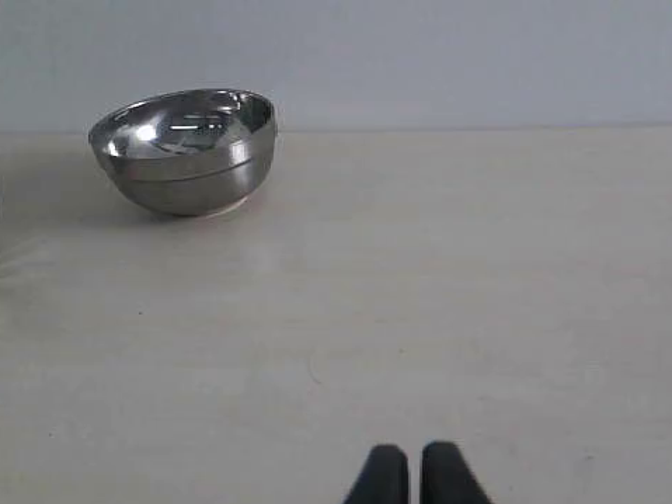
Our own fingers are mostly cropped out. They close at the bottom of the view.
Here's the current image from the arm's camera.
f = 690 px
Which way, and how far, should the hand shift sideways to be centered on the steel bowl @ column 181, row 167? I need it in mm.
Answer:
161 to the left
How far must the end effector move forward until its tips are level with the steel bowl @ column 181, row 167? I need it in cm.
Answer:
39
